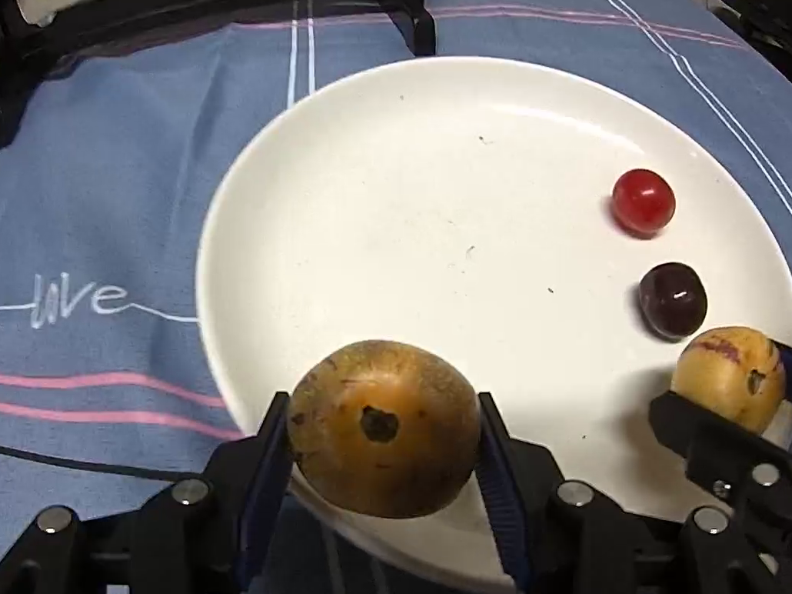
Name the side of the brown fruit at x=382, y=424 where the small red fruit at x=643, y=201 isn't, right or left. Left
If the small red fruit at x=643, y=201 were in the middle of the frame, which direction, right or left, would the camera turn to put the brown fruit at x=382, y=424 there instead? Left
